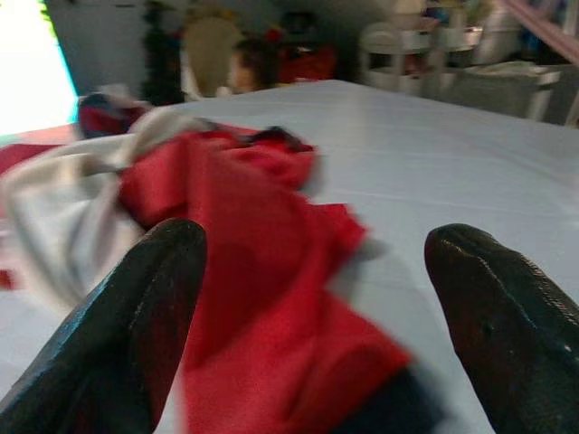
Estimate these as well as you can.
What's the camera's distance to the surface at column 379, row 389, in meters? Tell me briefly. The depth is 0.140 meters.
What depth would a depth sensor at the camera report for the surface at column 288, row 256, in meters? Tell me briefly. The depth is 0.177 meters.
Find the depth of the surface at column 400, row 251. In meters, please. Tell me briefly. The camera is 0.233 meters from the surface at column 400, row 251.
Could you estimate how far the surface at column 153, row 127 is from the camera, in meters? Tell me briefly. 0.245 meters.
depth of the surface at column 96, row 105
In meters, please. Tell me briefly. I'd estimate 0.271 meters.
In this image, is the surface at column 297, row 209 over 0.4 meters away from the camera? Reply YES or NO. NO.
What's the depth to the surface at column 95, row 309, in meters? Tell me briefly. The surface at column 95, row 309 sits about 0.062 meters away.
